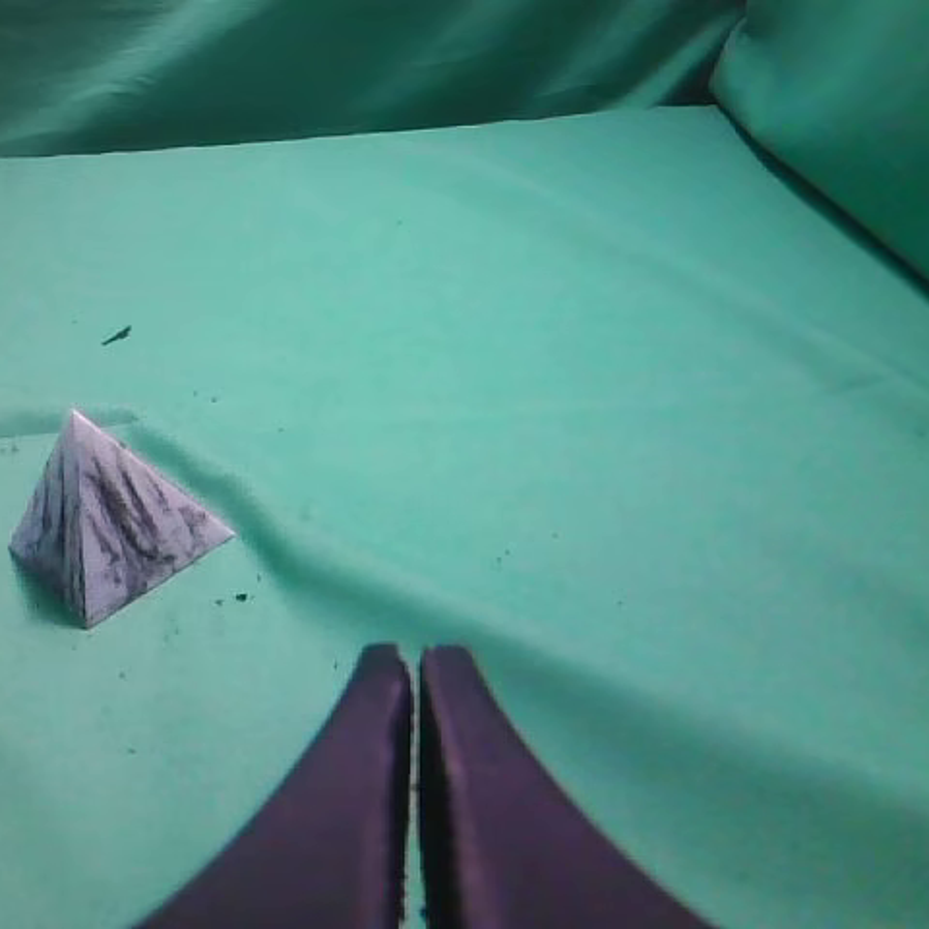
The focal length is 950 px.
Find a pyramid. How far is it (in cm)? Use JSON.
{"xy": [111, 519], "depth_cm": 31.8}
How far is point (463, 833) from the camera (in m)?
0.07
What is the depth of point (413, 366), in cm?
42.2
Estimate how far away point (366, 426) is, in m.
0.39
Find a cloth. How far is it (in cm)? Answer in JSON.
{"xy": [374, 583], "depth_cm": 31.9}
